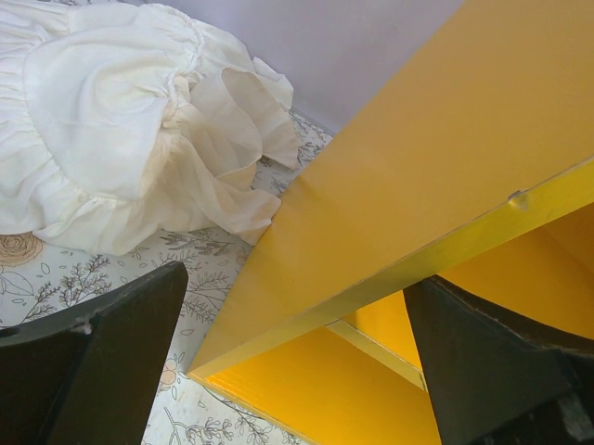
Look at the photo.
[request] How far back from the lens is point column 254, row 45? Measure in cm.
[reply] 50.3
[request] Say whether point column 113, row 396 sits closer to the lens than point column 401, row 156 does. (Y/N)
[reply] Y
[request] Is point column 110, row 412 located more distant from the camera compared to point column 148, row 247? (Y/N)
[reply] N
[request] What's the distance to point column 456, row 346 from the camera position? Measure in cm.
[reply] 10.0
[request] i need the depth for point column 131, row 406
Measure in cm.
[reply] 10.6
